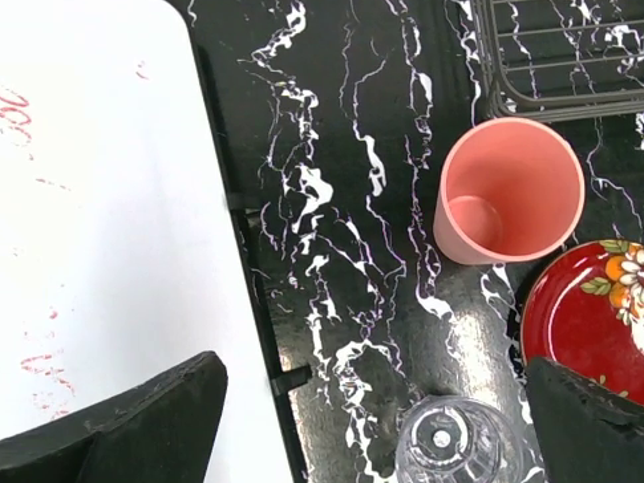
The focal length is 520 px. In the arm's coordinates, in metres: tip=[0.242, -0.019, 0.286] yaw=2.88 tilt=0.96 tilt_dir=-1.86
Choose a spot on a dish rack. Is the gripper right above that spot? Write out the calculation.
Dish rack: at (584, 43)
Going straight down, the gripper lands at: (364, 346)
Error right in the image ~ 0.190 m
Error up in the image ~ 0.269 m
Image right, in the arm's axes = (cos(yaw), sin(yaw)) = (cos(2.88), sin(2.88)) = (-0.966, 0.259)
Image up, in the arm's axes = (-sin(yaw), cos(yaw)) = (-0.259, -0.966)
Move = error right * image right + error up * image up = 0.190 * (-0.966, 0.259) + 0.269 * (-0.259, -0.966) = (-0.253, -0.211) m
Target = tip + move = (0.242, -0.019) + (-0.253, -0.211) = (-0.011, -0.230) m
Distance to move = sqrt((-0.253)**2 + (-0.211)**2) = 0.329 m
Lined up (within 0.02 m)? 0.329 >= 0.02, so no
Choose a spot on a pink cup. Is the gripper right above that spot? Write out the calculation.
Pink cup: at (510, 194)
Going straight down, the gripper lands at: (364, 346)
Error right in the image ~ 0.109 m
Error up in the image ~ 0.118 m
Image right, in the arm's axes = (cos(yaw), sin(yaw)) = (cos(2.88), sin(2.88)) = (-0.966, 0.259)
Image up, in the arm's axes = (-sin(yaw), cos(yaw)) = (-0.259, -0.966)
Move = error right * image right + error up * image up = 0.109 * (-0.966, 0.259) + 0.118 * (-0.259, -0.966) = (-0.136, -0.086) m
Target = tip + move = (0.242, -0.019) + (-0.136, -0.086) = (0.106, -0.105) m
Distance to move = sqrt((-0.136)**2 + (-0.086)**2) = 0.161 m
Lined up (within 0.02 m)? 0.161 >= 0.02, so no
